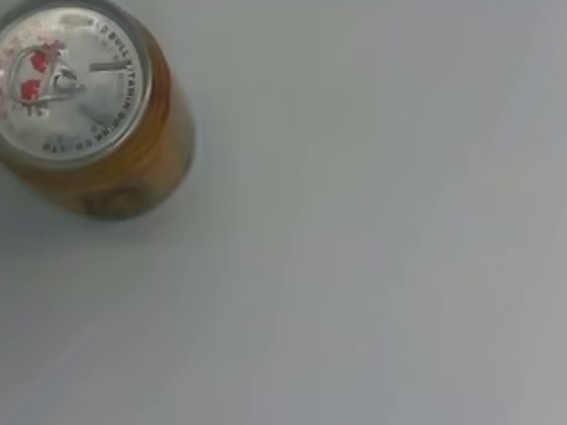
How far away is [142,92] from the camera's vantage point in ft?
1.203

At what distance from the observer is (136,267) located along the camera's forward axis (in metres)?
0.445

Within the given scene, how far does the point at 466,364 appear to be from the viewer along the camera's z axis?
1.422ft

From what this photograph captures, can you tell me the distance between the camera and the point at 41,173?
0.366 m

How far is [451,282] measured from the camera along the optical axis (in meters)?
0.439

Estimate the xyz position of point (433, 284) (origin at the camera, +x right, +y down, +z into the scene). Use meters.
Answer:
(0.056, 0.026, 0.439)

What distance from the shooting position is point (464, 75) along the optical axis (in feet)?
1.489

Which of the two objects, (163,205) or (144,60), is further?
(163,205)

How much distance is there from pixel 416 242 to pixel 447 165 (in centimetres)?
3.2

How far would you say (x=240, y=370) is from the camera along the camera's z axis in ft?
1.432

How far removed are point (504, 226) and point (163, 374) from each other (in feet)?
0.454

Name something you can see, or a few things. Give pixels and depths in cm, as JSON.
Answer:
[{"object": "can", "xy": [83, 110], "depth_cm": 36.8}]

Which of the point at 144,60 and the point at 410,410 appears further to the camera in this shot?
the point at 410,410

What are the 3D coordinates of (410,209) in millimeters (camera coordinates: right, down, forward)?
(48, -1, 445)

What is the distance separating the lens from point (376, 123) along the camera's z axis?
1.483ft

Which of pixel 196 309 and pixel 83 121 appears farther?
pixel 196 309

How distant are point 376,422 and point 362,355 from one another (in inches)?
0.95

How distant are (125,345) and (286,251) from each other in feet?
0.229
